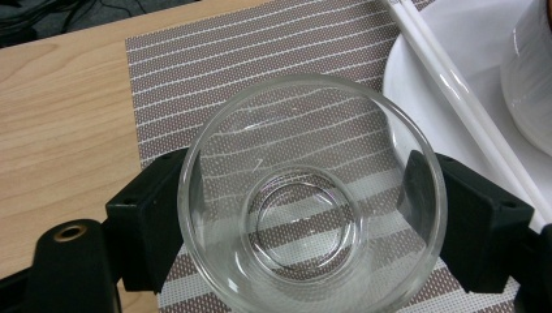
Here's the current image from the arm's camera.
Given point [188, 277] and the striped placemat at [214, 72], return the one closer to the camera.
Point [188, 277]
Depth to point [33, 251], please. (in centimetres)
About 16.0cm
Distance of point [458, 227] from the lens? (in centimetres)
About 7.7cm
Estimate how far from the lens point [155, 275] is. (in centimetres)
About 7.2cm
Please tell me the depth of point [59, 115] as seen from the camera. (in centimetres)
About 19.1cm
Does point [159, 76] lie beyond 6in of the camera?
Yes
